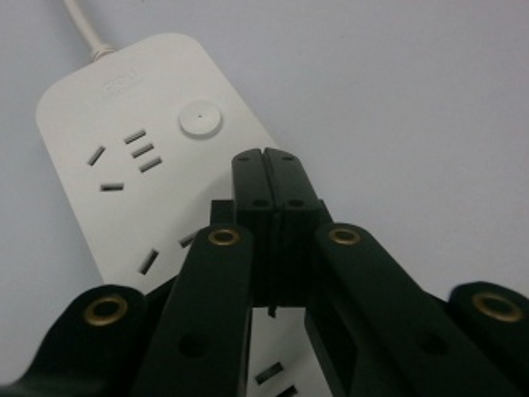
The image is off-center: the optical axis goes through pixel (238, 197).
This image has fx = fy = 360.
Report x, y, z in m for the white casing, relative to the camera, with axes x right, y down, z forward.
(-0.038, -0.037, 0.128)
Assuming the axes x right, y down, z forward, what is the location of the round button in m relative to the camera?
(-0.012, -0.027, 0.121)
